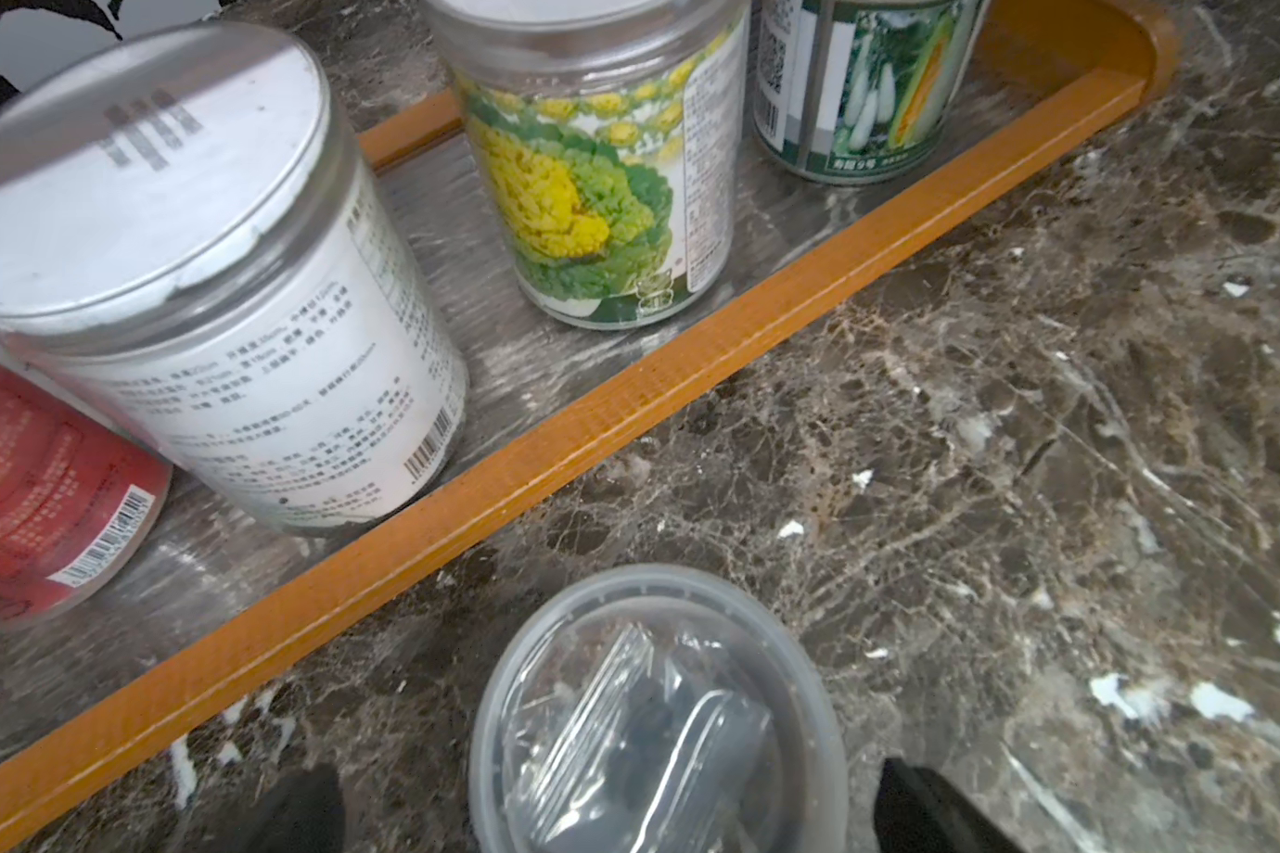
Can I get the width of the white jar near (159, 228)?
8.2 cm
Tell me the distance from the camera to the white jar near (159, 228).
11.4 cm
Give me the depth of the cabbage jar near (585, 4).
13.1 cm
